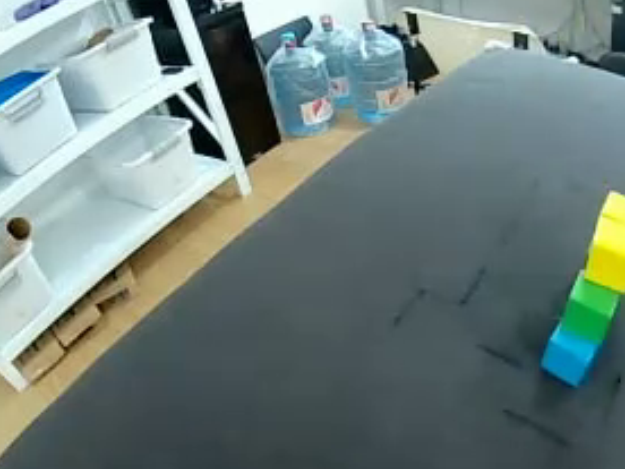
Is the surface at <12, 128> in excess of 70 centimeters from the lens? Yep.
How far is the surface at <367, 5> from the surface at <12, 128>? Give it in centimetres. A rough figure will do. 240
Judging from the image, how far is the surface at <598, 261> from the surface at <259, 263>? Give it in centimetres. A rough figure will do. 27
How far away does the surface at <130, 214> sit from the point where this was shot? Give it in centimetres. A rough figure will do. 167
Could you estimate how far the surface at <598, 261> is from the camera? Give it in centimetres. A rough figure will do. 25
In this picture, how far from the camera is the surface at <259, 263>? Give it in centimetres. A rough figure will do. 42
